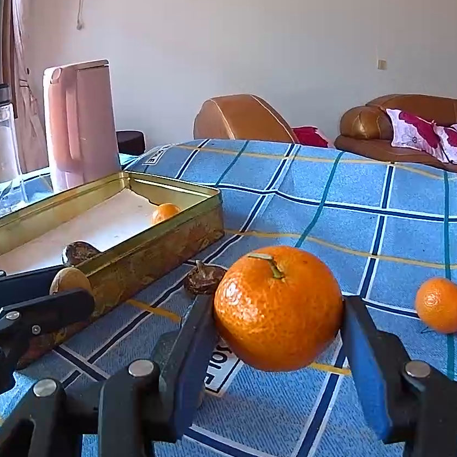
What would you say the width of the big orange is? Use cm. 4.2 cm.
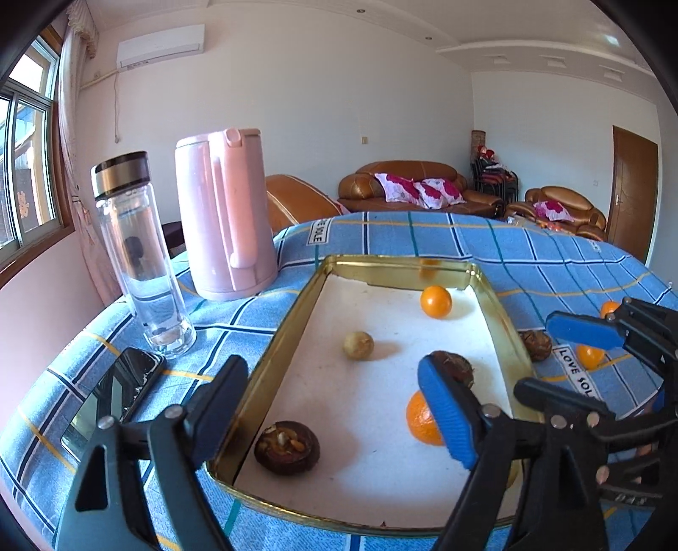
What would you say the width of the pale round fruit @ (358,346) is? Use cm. 2.8 cm.
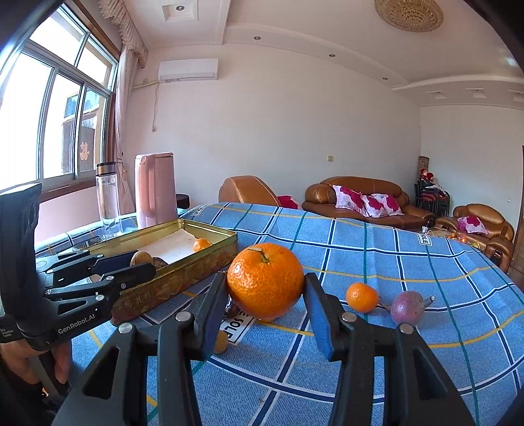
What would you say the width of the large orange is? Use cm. 4.3 cm.
